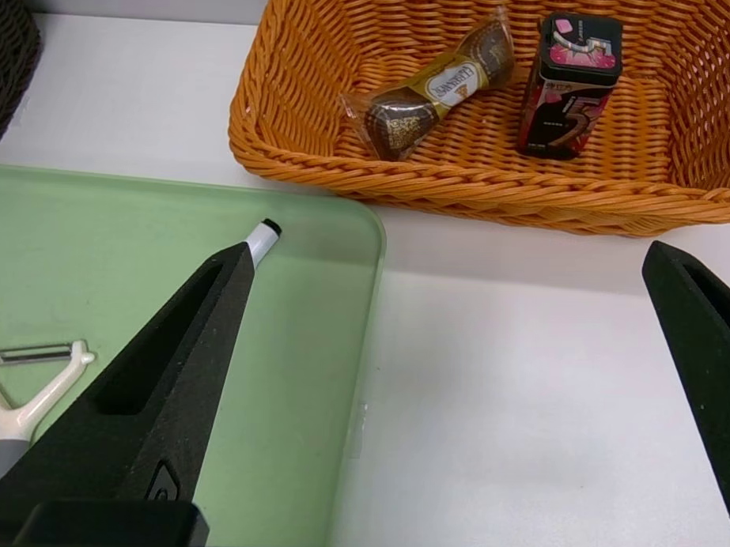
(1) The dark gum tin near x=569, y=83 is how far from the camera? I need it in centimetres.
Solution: 27.3 centimetres
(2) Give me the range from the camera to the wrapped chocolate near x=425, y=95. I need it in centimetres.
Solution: 32.6 centimetres
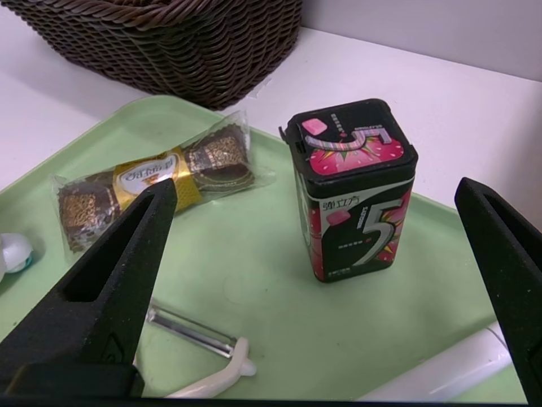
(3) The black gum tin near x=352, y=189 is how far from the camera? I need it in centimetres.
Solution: 13.2 centimetres
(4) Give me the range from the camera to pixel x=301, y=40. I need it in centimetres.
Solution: 36.1 centimetres
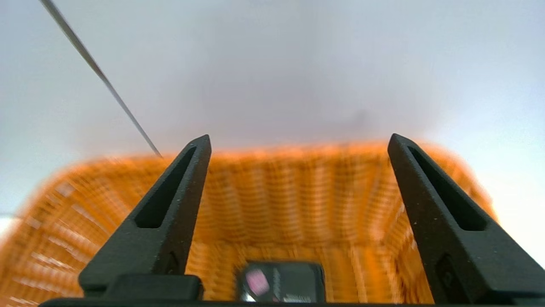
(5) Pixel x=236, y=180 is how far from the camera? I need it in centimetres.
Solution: 20.9 centimetres
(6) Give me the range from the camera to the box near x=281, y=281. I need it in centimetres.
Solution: 13.7 centimetres
